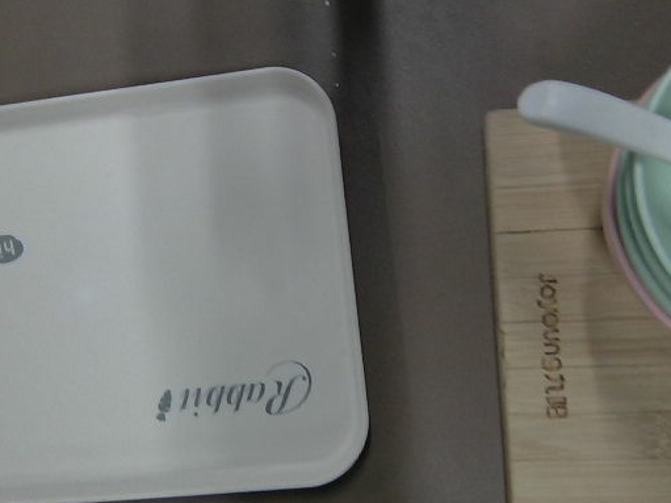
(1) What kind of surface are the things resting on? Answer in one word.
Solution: Table
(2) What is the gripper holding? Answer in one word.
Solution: Nothing
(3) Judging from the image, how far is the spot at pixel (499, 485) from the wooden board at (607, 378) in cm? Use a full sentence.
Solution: The Euclidean distance from the spot at pixel (499, 485) to the wooden board at (607, 378) measures 6.6 centimetres.
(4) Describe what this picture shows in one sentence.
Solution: A white tray with the word "Rabbit" on it lies on a dark grey-brown surface, beside a wooden board holding stacked pink and green bowls and a white spoon.
